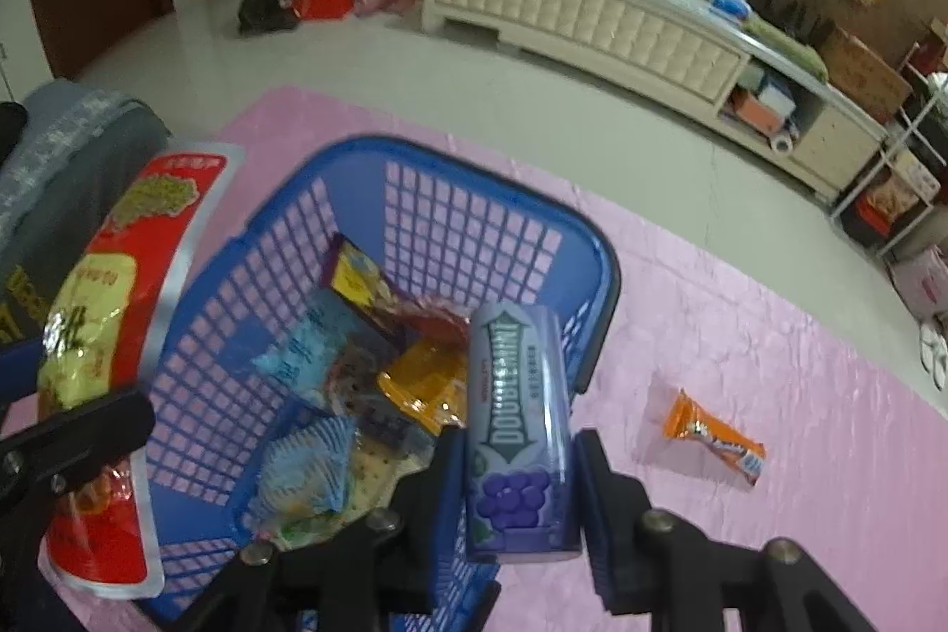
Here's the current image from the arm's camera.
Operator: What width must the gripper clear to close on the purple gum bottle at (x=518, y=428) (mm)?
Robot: roughly 26 mm
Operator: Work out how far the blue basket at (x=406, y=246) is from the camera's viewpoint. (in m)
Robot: Close to 0.257 m.
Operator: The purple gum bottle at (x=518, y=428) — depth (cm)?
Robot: 10.3 cm, roughly.
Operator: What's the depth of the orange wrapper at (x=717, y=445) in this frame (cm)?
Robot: Close to 27.0 cm.
